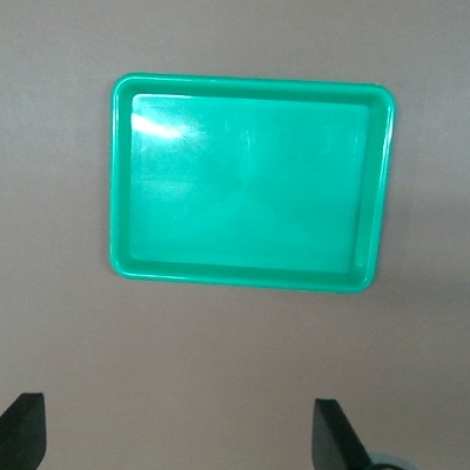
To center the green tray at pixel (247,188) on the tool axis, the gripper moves 2 inches to the right and 4 inches up.
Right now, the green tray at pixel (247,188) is 18 inches from the gripper tips.
